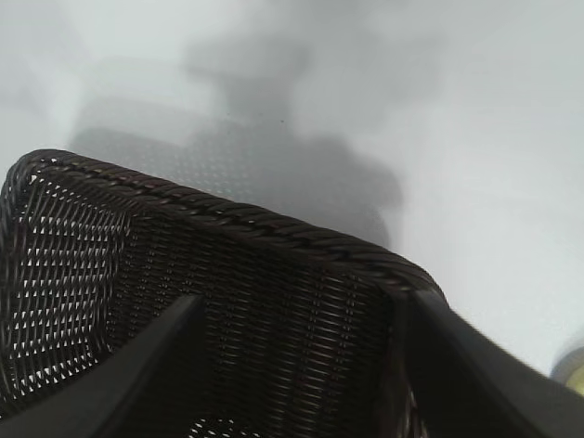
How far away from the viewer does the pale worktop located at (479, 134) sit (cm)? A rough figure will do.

31cm

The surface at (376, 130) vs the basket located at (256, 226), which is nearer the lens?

the basket located at (256, 226)

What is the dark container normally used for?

It is normally used for holding or storing things.

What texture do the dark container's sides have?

A woven, wicker-like texture.

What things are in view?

A dark basket, a pale surface, dark gripper fingers and part of a yellowish round object.

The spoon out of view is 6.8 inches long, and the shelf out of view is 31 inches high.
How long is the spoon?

The spoon is 6.8 inches long.

